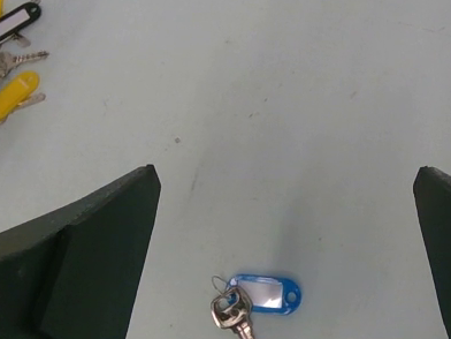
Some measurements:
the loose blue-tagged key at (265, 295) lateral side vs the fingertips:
left
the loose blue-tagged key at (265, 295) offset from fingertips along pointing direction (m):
0.016
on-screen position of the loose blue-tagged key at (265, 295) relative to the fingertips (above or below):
below
